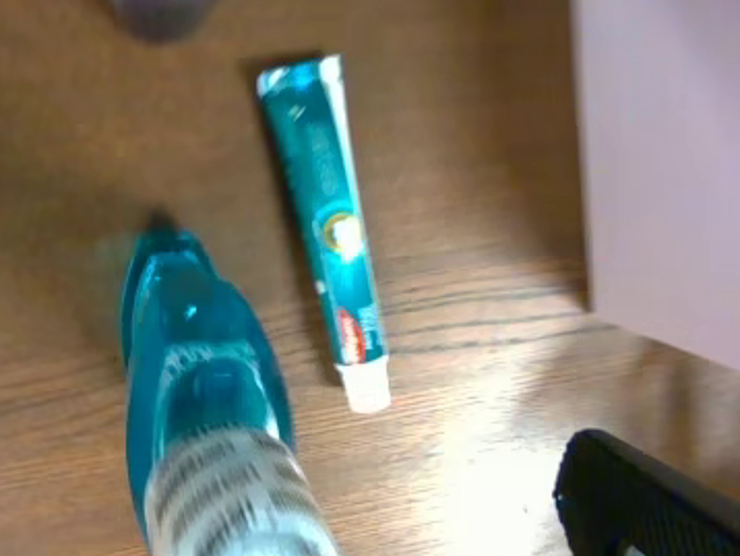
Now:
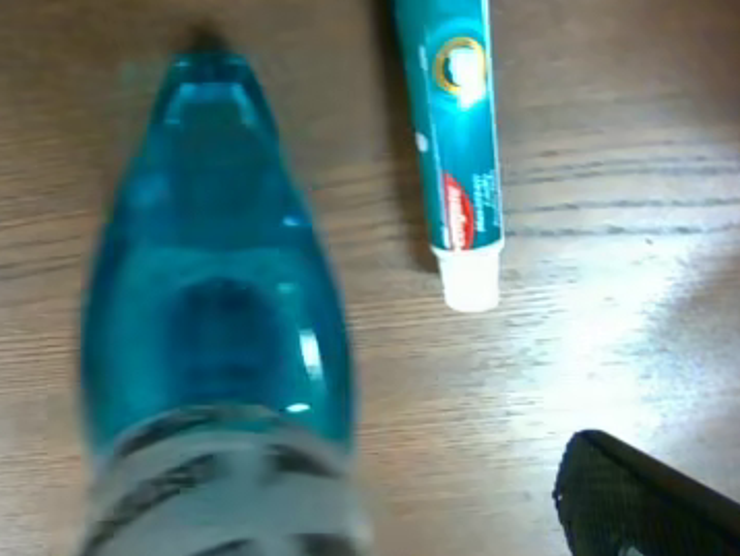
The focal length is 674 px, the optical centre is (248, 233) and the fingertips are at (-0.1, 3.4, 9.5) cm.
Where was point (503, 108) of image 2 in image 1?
[375, 259]
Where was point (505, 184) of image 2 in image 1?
[383, 314]
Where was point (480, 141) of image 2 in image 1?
[361, 283]
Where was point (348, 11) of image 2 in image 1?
[260, 198]
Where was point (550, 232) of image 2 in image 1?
[421, 349]
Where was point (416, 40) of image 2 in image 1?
[309, 216]
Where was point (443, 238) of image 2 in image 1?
[343, 357]
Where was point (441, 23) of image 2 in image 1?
[325, 204]
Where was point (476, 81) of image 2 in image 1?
[353, 242]
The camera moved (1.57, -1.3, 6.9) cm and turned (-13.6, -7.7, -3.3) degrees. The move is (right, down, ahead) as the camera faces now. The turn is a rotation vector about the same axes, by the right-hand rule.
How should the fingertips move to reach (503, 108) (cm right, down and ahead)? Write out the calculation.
In image 1: (375, 259)
Lens distortion: small
With the camera's turn undone = (375, 259) rotated by (13.6, 7.7, 3.3) degrees = (478, 106)
Disparity in x = 478 − 503 = -25 px
Pixels from centre = 478 − 248 = 230 px
Depth = (focal length × move right − pixels from centre × move ahead) / disparity = (674 × 1.57 − 230 × 6.9) / (-25) = (1058.18 − 1587) / (-25) = -528.82 / (-25) = 21.2 cm
Right of the camera = (x − centre x) × depth / focal length = (503 − 248) × 21.2 / 674 = 8.0 cm
Down from the camera = (y − centre y) × depth / focal length = (108 − 233) × 21.2 / 674 = -3.9 cm
Offset = (right, down, depth) − fingertips = (8.0, -3.9, 21.2) − (-0.1, 3.4, 9.5) = (8.1, -7.3, 11.7) cm
Between the fingers? no
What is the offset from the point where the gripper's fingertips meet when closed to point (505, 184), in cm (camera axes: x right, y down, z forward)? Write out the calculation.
In image 1: (383, 314)
Lens distortion: small
With the camera's turn undone = (383, 314) rotated by (13.6, 7.7, 3.3) degrees = (480, 164)
Disparity in x = 480 − 505 = -25 px
Pixels from centre = 480 − 248 = 232 px
Depth = (focal length × move right − pixels from centre × move ahead) / disparity = (674 × 1.57 − 232 × 6.9) / (-25) = (1058.18 − 1600.8) / (-25) = -542.62 / (-25) = 21.7 cm
Right of the camera = (x − centre x) × depth / focal length = (505 − 248) × 21.7 / 674 = 8.3 cm
Down from the camera = (y − centre y) × depth / focal length = (184 − 233) × 21.7 / 674 = -1.6 cm
Offset = (right, down, depth) − fingertips = (8.3, -1.6, 21.7) − (-0.1, 3.4, 9.5) = (8.4, -5.0, 12.2) cm
Between the fingers? no
